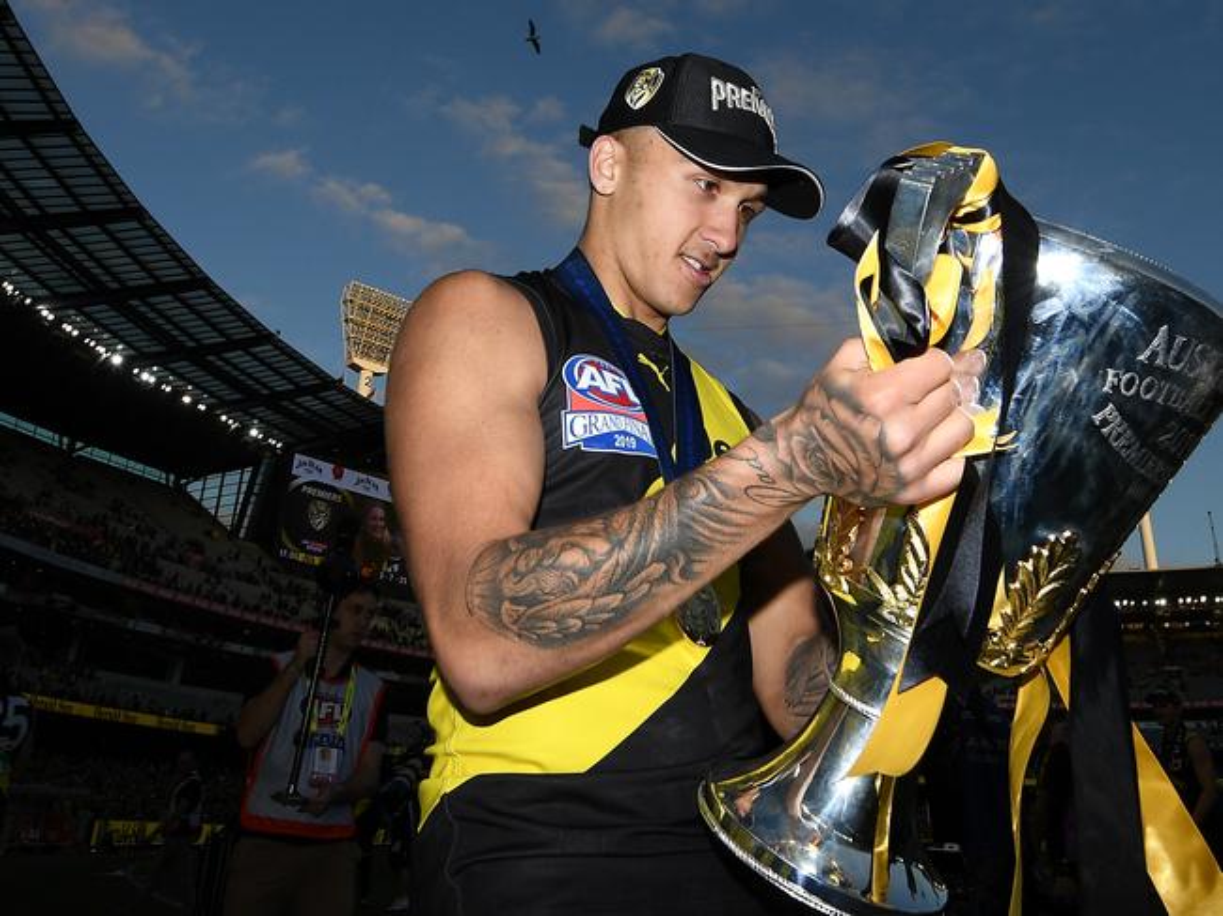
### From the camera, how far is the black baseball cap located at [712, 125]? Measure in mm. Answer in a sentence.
The estimated depth of the black baseball cap located at [712, 125] from the camera is 1126 mm.

